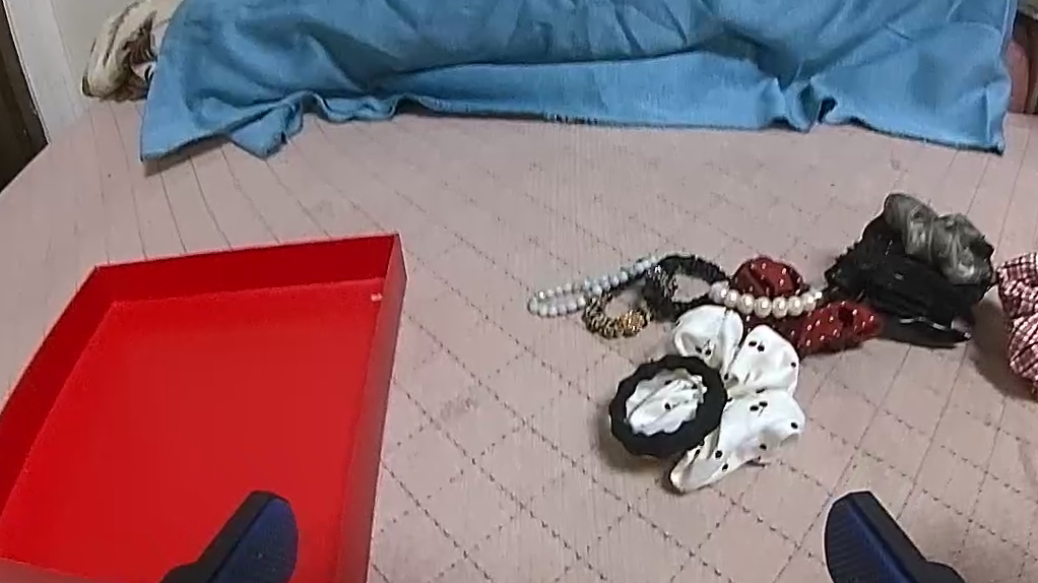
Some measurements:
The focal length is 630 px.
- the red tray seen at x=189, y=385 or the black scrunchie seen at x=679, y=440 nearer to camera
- the black scrunchie
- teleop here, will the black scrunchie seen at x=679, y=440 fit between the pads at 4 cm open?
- nope
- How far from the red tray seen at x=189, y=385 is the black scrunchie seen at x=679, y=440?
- approx. 26.7 cm
